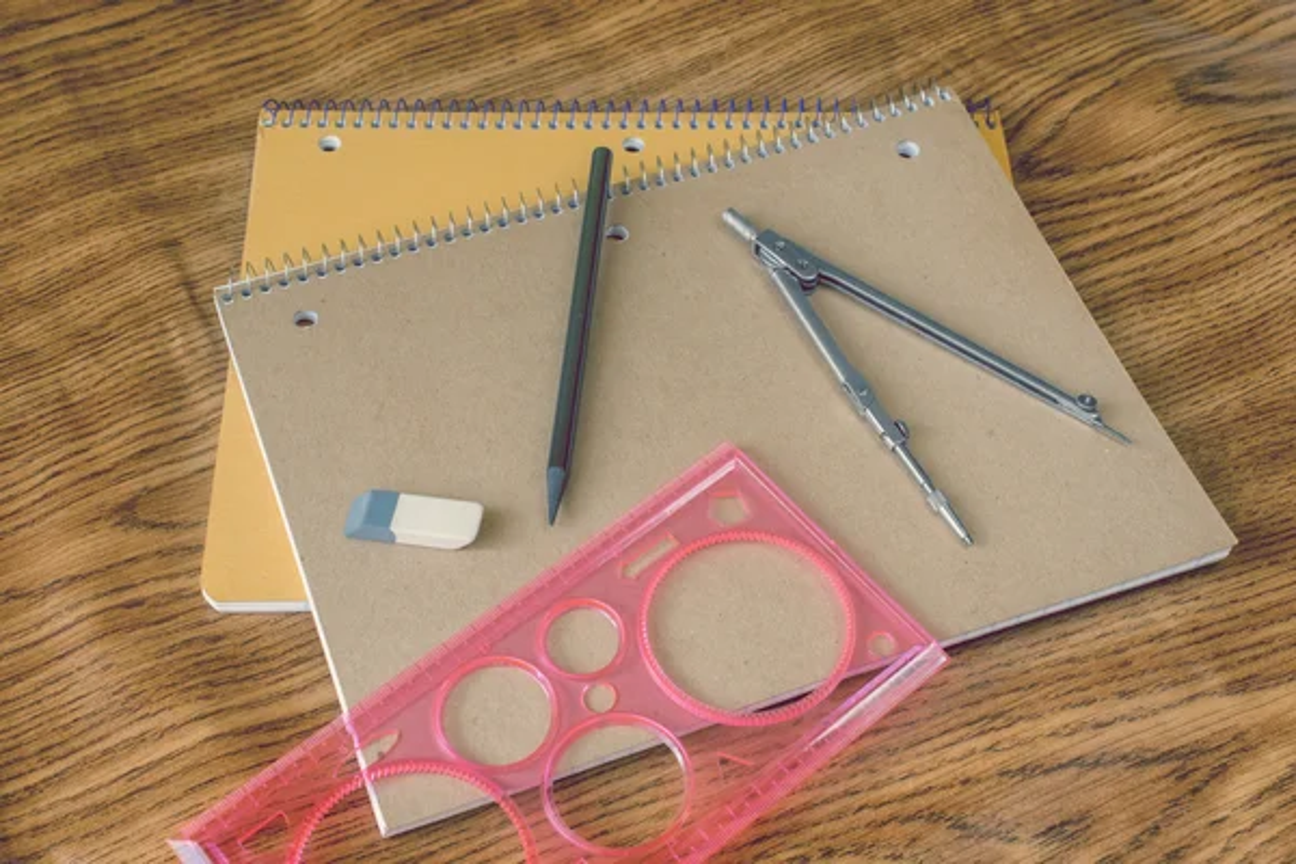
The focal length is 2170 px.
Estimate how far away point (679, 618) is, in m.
0.666
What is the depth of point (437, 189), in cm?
78.7
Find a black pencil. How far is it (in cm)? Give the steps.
Position in the image: (579, 333)
Opposite edges: (549, 523), (605, 147)
Span in the image = √((605 − 549)² + (523 − 147)²) = 380 px
Real span ≈ 12.4 cm
Distance from the camera = focal length × real span / span in the image = 2170 × 12.4 / 380 = 70.8 cm
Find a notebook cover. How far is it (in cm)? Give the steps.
Position in the image: (703, 387)
Opposite edges: (262, 422), (1135, 387)
Span in the image = √((1135 − 262)² + (422 − 387)²) = 874 px
Real span ≈ 28.5 cm
Distance from the camera = focal length × real span / span in the image = 2170 × 28.5 / 874 = 70.8 cm
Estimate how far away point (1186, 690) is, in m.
0.670
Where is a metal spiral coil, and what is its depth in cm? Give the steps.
Position in the image: (560, 199)
Opposite edges: (217, 290), (949, 96)
Span in the image = √((949 − 217)² + (290 − 96)²) = 757 px
Real span ≈ 26.6 cm
Distance from the camera = focal length × real span / span in the image = 2170 × 26.6 / 757 = 76.3 cm
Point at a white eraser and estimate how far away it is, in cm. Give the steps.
Position in the image: (413, 519)
Opposite edges: (346, 517), (480, 523)
Span in the image = √((480 − 346)² + (523 − 517)²) = 134 px
Real span ≈ 4.2 cm
Distance from the camera = focal length × real span / span in the image = 2170 × 4.2 / 134 = 68.0 cm
